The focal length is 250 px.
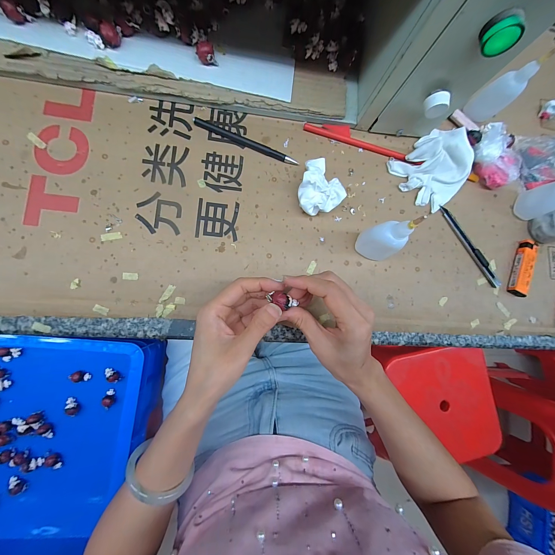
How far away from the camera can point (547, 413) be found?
0.77 metres

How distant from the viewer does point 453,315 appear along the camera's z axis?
0.34m

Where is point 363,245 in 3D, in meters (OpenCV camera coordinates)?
(0.104, -0.039, 0.301)

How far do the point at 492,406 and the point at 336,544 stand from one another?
2.202 ft

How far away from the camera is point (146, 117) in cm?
30.4

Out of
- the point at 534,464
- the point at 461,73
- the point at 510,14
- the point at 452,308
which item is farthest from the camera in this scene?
the point at 534,464

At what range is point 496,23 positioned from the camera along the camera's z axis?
208mm

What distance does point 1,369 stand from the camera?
47.0 cm

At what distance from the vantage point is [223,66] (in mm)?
305

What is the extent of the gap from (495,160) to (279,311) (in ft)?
1.22

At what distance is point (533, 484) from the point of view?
83.5 cm

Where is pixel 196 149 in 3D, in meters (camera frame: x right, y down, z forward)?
(-0.100, -0.159, 0.310)

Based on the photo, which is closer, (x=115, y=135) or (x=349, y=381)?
(x=349, y=381)

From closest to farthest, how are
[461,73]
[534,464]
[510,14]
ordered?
[510,14], [461,73], [534,464]

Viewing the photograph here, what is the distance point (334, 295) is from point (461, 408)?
66.2 centimetres

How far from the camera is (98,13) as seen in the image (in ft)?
0.91

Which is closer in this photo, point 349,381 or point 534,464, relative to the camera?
point 349,381

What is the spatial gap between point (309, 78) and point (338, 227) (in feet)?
0.65

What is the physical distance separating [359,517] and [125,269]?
1.103ft

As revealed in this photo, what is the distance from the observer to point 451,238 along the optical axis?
13.74 inches

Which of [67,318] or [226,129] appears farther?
[226,129]

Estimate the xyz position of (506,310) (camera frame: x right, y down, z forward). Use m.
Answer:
(0.321, 0.046, 0.351)

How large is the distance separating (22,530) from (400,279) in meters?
0.82
